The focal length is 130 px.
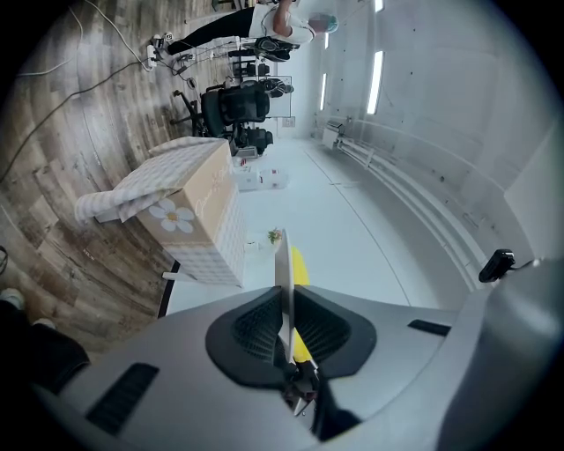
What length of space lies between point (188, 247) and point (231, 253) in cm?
26.2

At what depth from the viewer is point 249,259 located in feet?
3.628

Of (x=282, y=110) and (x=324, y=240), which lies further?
(x=282, y=110)

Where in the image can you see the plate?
[284, 263]

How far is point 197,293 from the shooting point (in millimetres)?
870

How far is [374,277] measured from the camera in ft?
3.291

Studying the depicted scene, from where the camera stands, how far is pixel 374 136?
2392 mm

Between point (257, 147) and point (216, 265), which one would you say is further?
point (257, 147)

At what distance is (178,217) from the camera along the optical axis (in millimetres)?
395

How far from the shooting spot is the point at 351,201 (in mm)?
1834

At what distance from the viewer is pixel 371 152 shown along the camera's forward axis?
177.3cm

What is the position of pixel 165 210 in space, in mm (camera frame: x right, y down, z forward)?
(-402, -30, 368)

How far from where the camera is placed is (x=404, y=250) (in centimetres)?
119.4

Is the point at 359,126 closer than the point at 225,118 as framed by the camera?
No

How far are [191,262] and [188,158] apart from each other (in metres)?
0.528

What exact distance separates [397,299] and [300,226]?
117.7 cm

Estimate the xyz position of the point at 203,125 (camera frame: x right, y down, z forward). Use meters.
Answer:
(-1.143, -1.360, 1.504)

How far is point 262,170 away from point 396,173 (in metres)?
1.928
